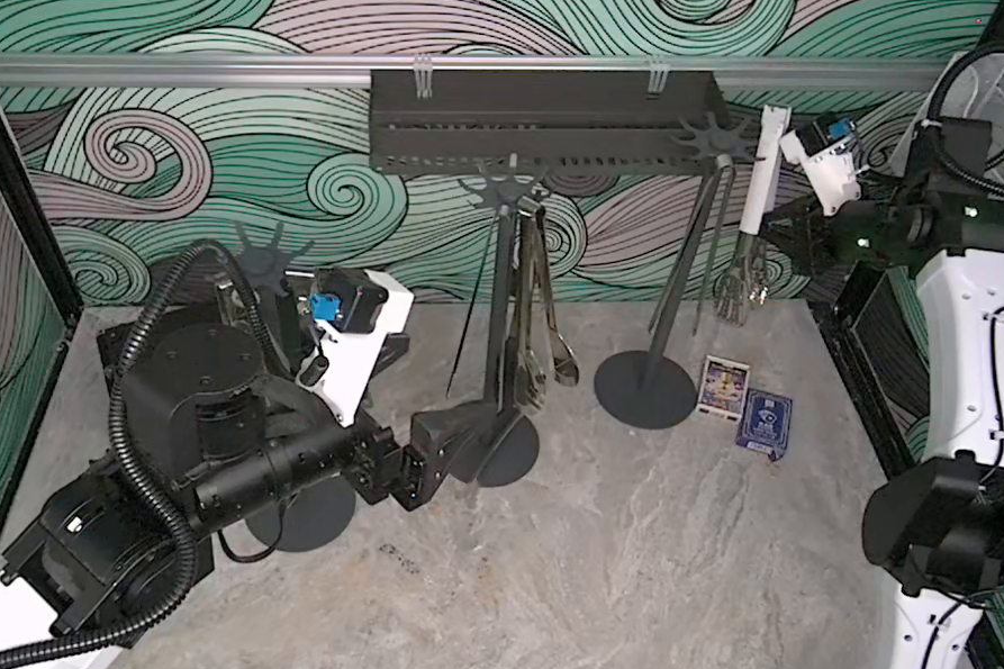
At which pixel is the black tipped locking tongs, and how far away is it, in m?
(531, 224), 0.752 m
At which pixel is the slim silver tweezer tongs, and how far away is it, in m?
(748, 270), 0.877 m
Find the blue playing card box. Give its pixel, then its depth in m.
(765, 423), 1.077 m
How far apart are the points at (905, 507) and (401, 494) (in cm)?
37.8
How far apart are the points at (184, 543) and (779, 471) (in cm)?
85.0
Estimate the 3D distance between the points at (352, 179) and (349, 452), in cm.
68.6
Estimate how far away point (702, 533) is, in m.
1.002
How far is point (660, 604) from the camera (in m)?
0.936
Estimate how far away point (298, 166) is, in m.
1.105
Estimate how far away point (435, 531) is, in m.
0.997
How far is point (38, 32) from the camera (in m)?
0.956
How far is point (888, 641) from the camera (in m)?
0.643
